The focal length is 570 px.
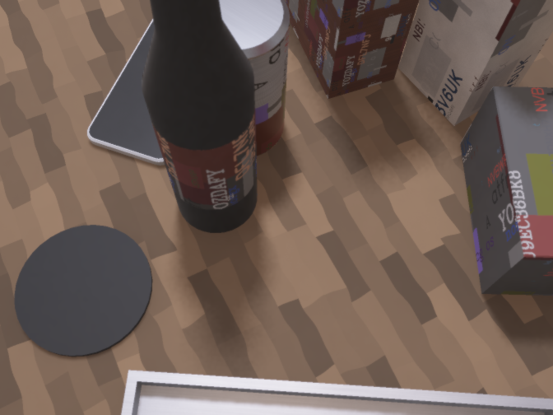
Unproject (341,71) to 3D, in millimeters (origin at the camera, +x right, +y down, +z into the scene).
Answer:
(50, -105, 441)

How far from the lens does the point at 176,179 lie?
1.169 feet

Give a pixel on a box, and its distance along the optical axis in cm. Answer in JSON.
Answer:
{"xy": [544, 193], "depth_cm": 35.2}

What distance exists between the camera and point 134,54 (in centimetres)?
47.6

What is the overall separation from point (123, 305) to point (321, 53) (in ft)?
0.79

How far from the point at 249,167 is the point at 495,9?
182 millimetres

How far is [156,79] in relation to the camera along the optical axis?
280 millimetres

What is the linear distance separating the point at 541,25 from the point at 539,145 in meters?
0.09

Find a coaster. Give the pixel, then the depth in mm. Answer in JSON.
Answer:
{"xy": [83, 291], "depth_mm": 391}

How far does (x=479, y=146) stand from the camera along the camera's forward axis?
410mm

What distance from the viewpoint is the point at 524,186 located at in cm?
35.4

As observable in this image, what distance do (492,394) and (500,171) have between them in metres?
0.14

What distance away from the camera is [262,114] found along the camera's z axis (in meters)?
0.39

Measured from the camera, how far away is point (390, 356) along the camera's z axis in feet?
1.25

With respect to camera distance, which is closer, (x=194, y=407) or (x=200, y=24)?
(x=200, y=24)

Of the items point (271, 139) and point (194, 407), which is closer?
point (194, 407)

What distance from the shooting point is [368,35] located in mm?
414

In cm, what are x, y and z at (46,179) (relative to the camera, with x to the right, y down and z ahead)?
(-17.5, -2.1, 43.3)

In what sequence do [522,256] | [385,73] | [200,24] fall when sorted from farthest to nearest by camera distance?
[385,73]
[522,256]
[200,24]
